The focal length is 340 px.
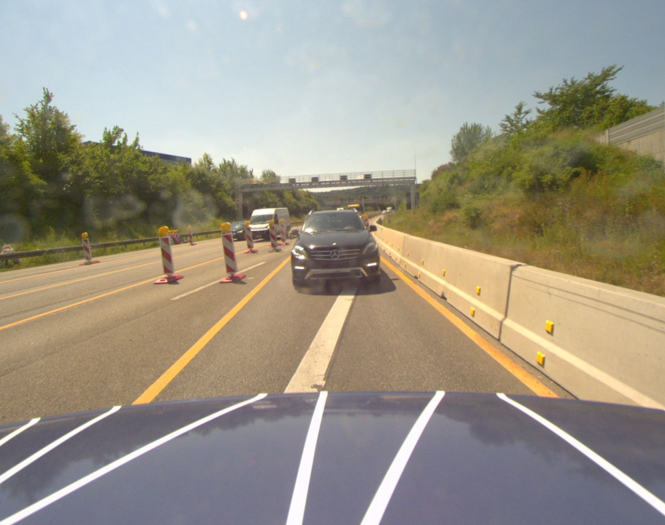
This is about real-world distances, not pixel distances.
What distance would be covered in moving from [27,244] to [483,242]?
25.5 m

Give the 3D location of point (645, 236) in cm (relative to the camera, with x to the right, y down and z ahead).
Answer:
(881, -80, 995)

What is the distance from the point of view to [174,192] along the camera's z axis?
40698 mm

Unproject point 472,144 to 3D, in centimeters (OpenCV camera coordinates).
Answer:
(1960, -1671, 4718)

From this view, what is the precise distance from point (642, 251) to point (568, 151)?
26.9 feet

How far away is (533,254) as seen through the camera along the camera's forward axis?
442 inches

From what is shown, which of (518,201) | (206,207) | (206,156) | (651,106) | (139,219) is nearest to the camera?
(518,201)

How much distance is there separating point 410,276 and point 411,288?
779 millimetres

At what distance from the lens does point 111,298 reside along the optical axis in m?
8.50

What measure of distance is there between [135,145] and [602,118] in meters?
43.5

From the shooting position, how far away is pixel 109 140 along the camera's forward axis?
31016mm

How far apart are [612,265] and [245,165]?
66.0 m

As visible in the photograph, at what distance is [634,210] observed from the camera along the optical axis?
1127 cm

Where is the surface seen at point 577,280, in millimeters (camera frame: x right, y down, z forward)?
(5637, 367, 8207)

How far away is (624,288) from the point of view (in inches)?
274

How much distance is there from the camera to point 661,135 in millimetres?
15370

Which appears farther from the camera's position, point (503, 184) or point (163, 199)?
point (163, 199)

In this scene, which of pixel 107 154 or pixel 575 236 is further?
pixel 107 154

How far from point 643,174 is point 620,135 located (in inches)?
196

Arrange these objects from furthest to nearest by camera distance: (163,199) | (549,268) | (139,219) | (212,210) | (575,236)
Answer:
1. (212,210)
2. (163,199)
3. (139,219)
4. (575,236)
5. (549,268)

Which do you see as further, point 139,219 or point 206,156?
point 206,156

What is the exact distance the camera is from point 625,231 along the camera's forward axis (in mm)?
10112

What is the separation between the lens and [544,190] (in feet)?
53.4
